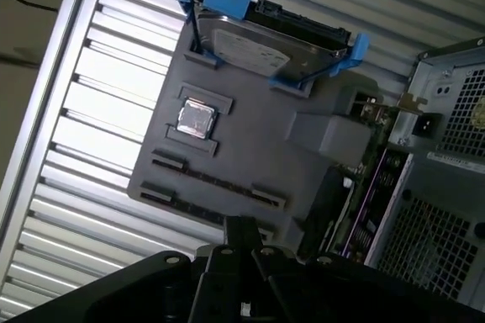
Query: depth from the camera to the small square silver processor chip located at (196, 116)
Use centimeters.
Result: Depth: 33.8cm.
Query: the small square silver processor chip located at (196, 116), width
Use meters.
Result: I'd say 0.035m.
